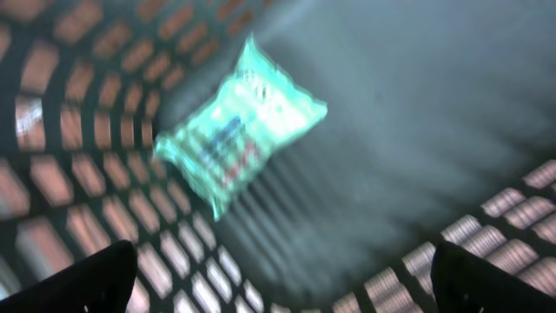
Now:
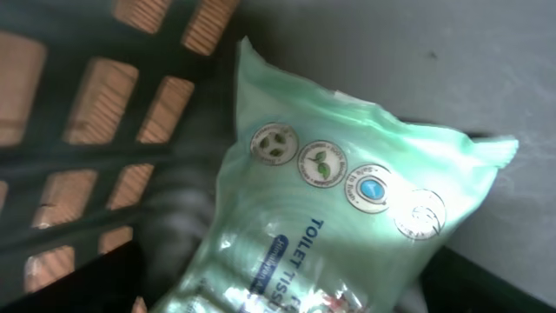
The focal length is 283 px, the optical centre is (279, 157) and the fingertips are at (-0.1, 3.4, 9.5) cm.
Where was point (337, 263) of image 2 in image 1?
[259, 131]
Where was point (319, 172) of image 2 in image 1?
[262, 96]
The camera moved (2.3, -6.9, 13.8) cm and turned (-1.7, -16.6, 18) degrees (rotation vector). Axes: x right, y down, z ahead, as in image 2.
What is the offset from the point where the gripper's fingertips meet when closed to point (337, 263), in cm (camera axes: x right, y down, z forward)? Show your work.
Same point in image 1: (259, 131)
Lens distortion: small
Without the rotation = (259, 131) rotated by (1.7, 16.6, -18) degrees = (332, 117)
Parallax in y = 117 − 263 = -146 px
Pixels from centre = 117 − 157 = -40 px
Depth = (focal length × move down − pixels from centre × move ahead) ÷ parallax = (283 × (-6.9) − (-40) × 13.8) ÷ (-146) = (-1952.7 − (-552)) ÷ (-146) = -1400.7 ÷ (-146) = 9.6 cm
Right of the camera = (x − centre x) × depth ÷ focal length = (337 − 279) × 9.6 ÷ 283 = 2.0 cm
Down from the camera = (y − centre y) × depth ÷ focal length = (263 − 157) × 9.6 ÷ 283 = 3.6 cm
Offset = (right, down, depth) − fingertips = (2.0, 3.6, 9.6) − (-0.1, 3.4, 9.5) = (2.1, 0.2, 0.1) cm
Would closing now pinch that exact spot? maybe
